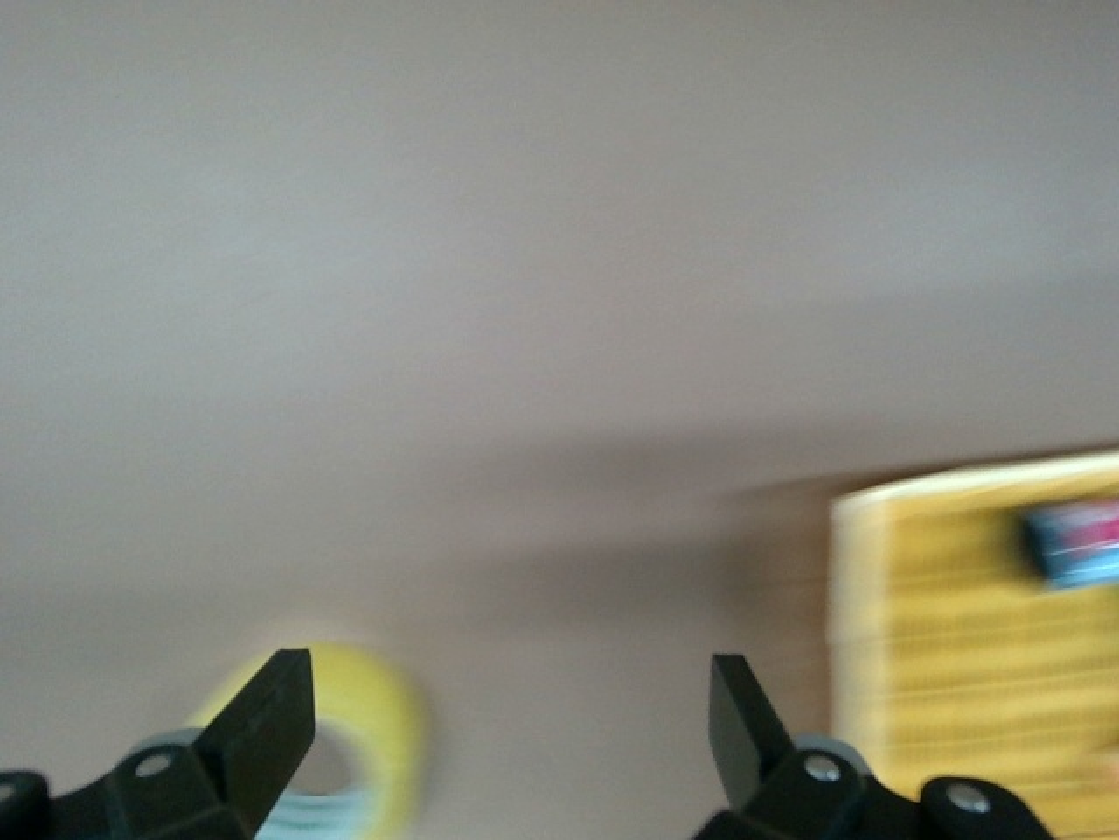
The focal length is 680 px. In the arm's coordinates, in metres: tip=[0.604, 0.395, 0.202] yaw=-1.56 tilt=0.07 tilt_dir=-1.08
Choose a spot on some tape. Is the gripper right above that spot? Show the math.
Tape: at (359, 735)
Spot straight below the gripper: (518, 501)
Offset right in the picture ≈ -0.087 m
Offset up in the picture ≈ -0.120 m
Picture right, in the arm's axes = (cos(yaw), sin(yaw)) = (cos(-1.56), sin(-1.56)) = (0.011, -1.000)
Picture up, in the arm's axes = (-sin(yaw), cos(yaw)) = (1.000, 0.011)
Move = offset right * picture right + offset up * picture up = -0.087 * (0.011, -1.000) + (-0.120) * (1.000, 0.011) = (-0.121, 0.086) m
New position = tip + move = (0.604, 0.395) + (-0.121, 0.086) = (0.483, 0.481) m
Length of the move = sqrt((-0.121)^2 + 0.086^2) = 0.148 m
Lined up (within 0.02 m)? 0.148 >= 0.02, so no
